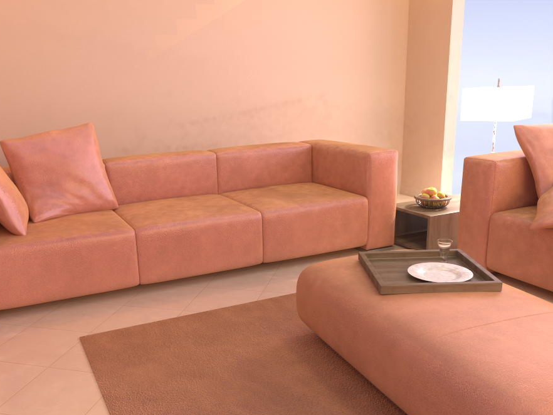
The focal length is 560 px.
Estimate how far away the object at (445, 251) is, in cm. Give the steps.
Edge pixels: (444, 238), (444, 261)
Real size ~ 9.6 cm
Size in pixels = 261 - 238 = 23 px
Distance from the camera = focal length * real size / size in pixels = 560 * 9.6 / 23 = 233.7 cm
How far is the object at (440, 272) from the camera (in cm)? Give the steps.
Edge pixels: (407, 272), (472, 272)
Real size ~ 25.2 cm
Size in pixels = 472 - 407 = 65 px
Distance from the camera = focal length * real size / size in pixels = 560 * 25.2 / 65 = 217.1 cm
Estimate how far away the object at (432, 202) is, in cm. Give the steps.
Edge pixels: (413, 196), (450, 199)
Real size ~ 24.6 cm
Size in pixels = sqrt((450 - 413)**2 + (199 - 196)**2) = 37 px
Distance from the camera = focal length * real size / size in pixels = 560 * 24.6 / 37 = 372.3 cm
